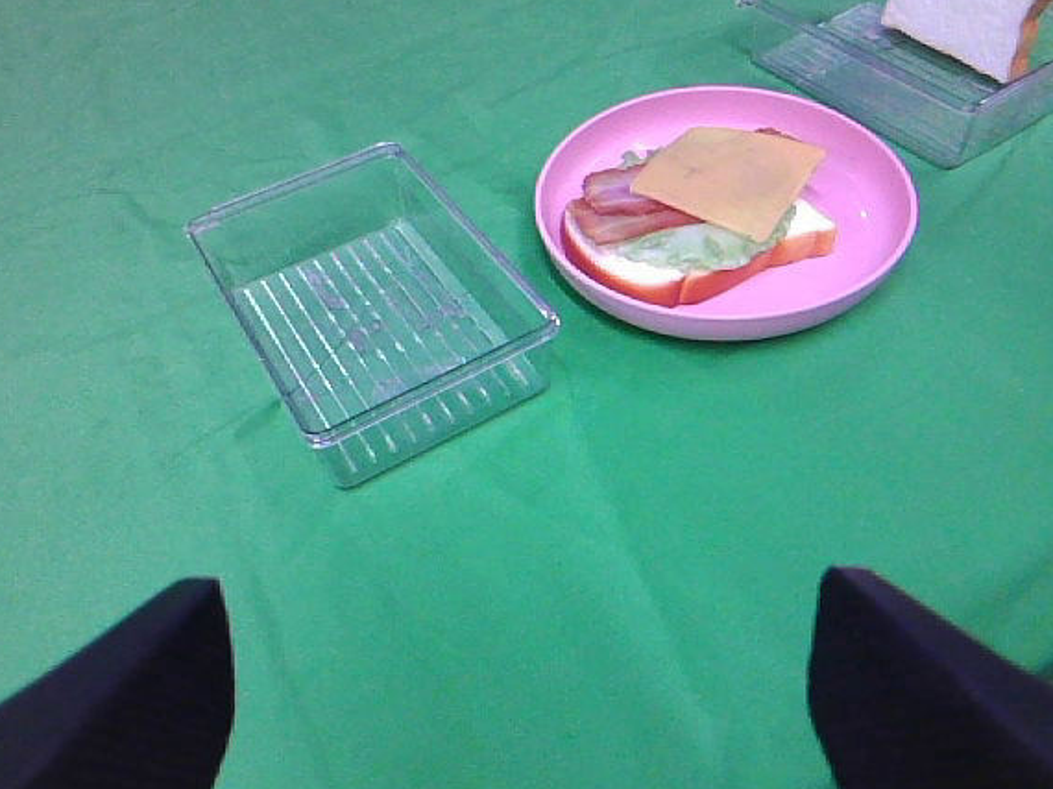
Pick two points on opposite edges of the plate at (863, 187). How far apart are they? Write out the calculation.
Actual size ≈ 20.7 cm
Opposite edges: (536, 212), (917, 212)
Size in pixels = 917 - 536 = 381 px
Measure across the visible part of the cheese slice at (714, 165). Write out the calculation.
Actual size ≈ 8.2 cm
Opposite edges: (666, 147), (795, 197)
Size in pixels = √((795 - 666)² + (197 - 147)²) = 138 px
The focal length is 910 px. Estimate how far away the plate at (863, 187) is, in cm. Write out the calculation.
Depth = focal length × actual size / size in pixels = 910 × 20.7 / 381 = 49.4 cm
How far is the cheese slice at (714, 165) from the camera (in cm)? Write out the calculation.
Depth = focal length × actual size / size in pixels = 910 × 8.2 / 138 = 54.1 cm
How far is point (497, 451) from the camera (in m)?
0.45
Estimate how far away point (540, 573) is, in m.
0.40
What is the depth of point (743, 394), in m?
0.46
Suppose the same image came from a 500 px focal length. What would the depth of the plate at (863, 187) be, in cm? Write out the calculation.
Depth = focal length × actual size / size in pixels = 500 × 20.7 / 381 = 27.2 cm
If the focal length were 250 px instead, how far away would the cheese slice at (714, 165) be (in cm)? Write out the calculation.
Depth = focal length × actual size / size in pixels = 250 × 8.2 / 138 = 14.9 cm
